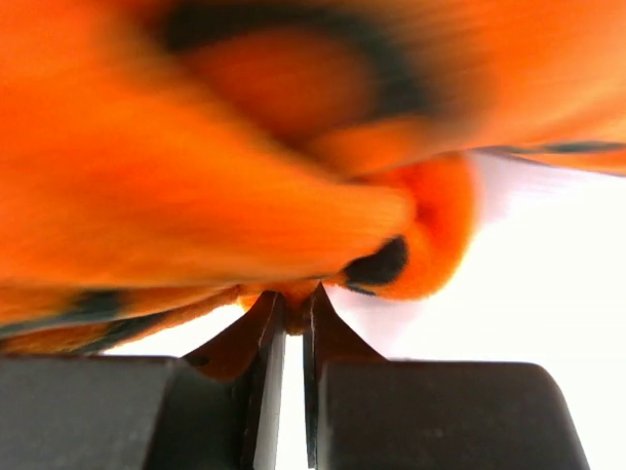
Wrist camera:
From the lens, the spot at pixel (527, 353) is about seventeen centimetres away.
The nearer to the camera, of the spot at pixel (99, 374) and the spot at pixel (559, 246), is the spot at pixel (99, 374).
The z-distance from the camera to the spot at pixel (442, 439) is three centimetres.
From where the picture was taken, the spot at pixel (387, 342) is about twenty centimetres away.
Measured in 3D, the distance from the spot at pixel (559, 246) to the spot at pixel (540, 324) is four centimetres.
